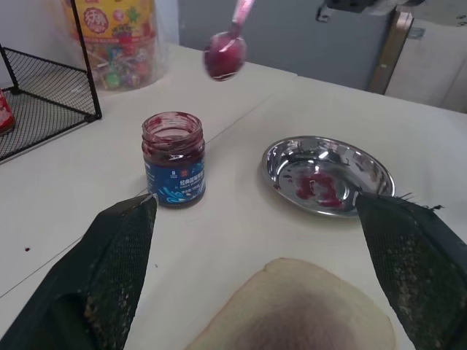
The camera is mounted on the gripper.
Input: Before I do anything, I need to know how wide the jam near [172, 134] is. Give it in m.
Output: 0.053 m
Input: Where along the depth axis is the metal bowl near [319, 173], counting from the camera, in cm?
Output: 33.9 cm
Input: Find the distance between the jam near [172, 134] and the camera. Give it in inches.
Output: 10.2 in
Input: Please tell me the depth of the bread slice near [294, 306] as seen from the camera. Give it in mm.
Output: 199 mm
